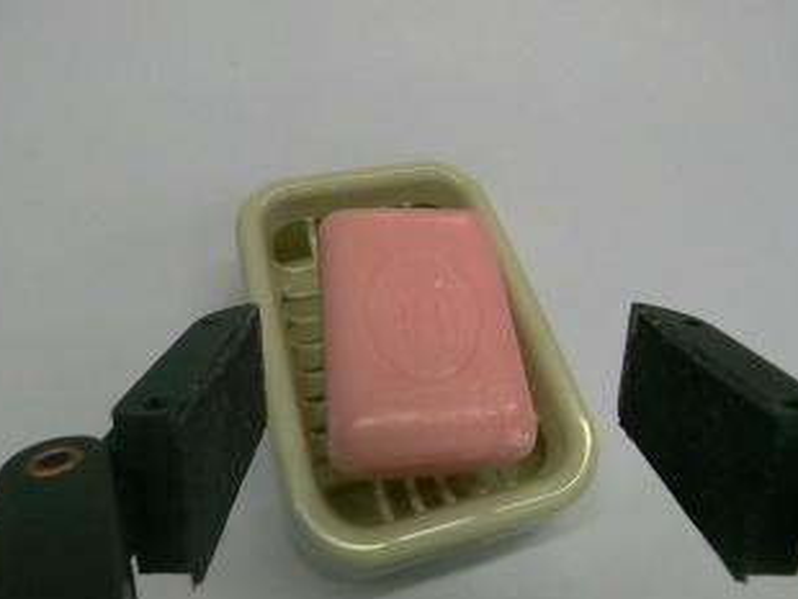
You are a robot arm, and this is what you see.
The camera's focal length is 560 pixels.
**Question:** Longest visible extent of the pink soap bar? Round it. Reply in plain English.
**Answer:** At its longest, the pink soap bar measures roughly 7 centimeters.

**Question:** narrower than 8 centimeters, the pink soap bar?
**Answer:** yes

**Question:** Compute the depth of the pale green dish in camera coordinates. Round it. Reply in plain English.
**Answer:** From where the picture was taken, the pale green dish is about 15 centimeters away.

